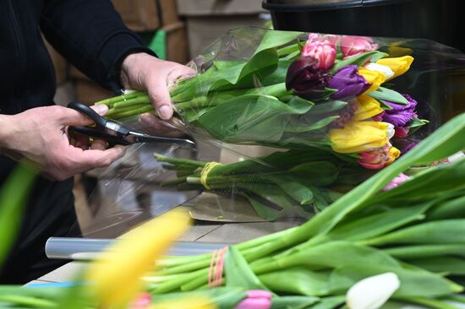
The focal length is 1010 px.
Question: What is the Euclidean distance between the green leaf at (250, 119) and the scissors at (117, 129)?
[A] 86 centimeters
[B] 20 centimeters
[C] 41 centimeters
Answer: B

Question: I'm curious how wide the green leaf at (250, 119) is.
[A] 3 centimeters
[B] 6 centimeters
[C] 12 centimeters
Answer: B

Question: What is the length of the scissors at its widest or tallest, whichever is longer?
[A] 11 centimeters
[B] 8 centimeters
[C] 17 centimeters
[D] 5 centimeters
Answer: C

